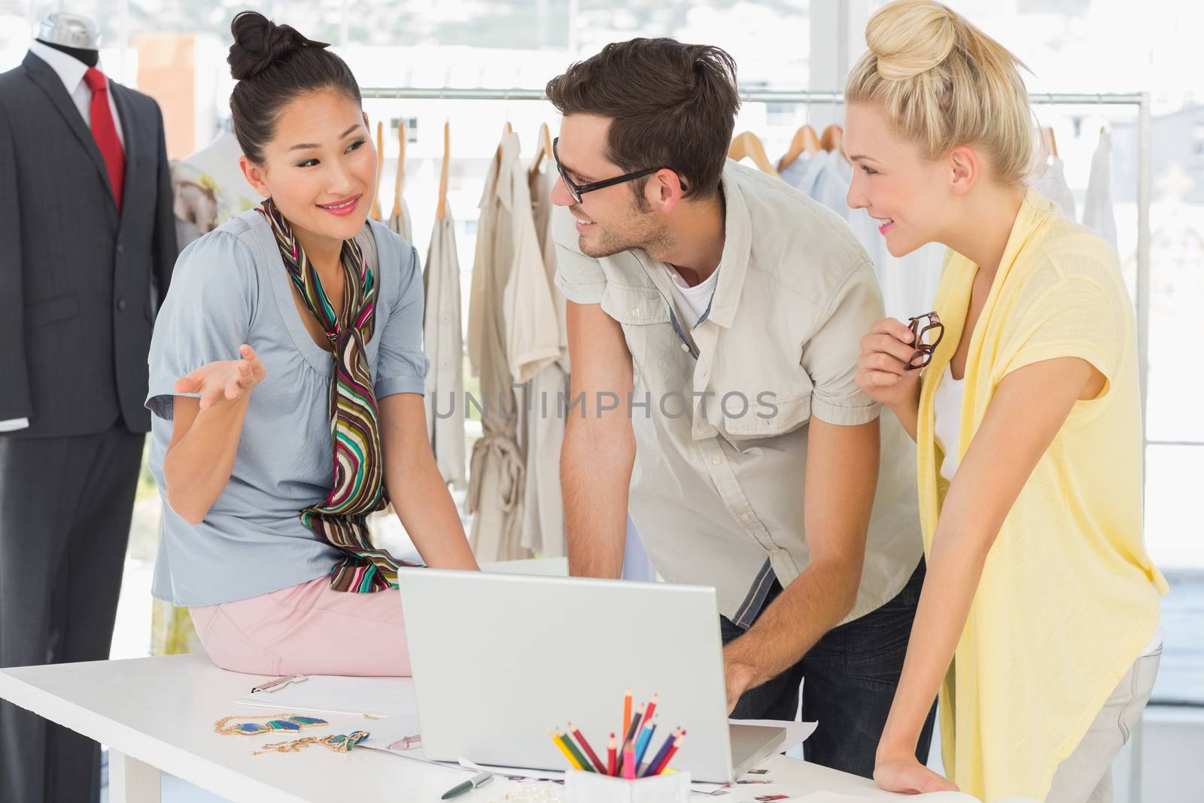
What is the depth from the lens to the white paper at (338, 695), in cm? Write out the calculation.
Opposite edges: (242, 697), (416, 701)
True size across the line of sight ≈ 18.8 cm
Size in pixels = √((416 - 242)² + (701 - 697)²) = 174 px
Focal length ≈ 3140 px
Depth = focal length · true size / size in pixels = 3140 · 18.8 / 174 = 339.3 cm
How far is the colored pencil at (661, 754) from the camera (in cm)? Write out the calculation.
Opposite edges: (681, 730), (649, 777)
True size across the line of sight ≈ 5.3 cm
Size in pixels = √((681 - 649)² + (777 - 730)²) = 57 px
Depth = focal length · true size / size in pixels = 3140 · 5.3 / 57 = 292.0 cm
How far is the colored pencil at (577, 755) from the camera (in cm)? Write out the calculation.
Opposite edges: (556, 732), (587, 771)
True size across the line of sight ≈ 4.6 cm
Size in pixels = √((587 - 556)² + (771 - 732)²) = 50 px
Depth = focal length · true size / size in pixels = 3140 · 4.6 / 50 = 288.9 cm
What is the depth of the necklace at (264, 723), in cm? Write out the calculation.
Opposite edges: (214, 728), (327, 720)
True size across the line of sight ≈ 11.8 cm
Size in pixels = √((327 - 214)² + (728 - 720)²) = 113 px
Depth = focal length · true size / size in pixels = 3140 · 11.8 / 113 = 327.9 cm
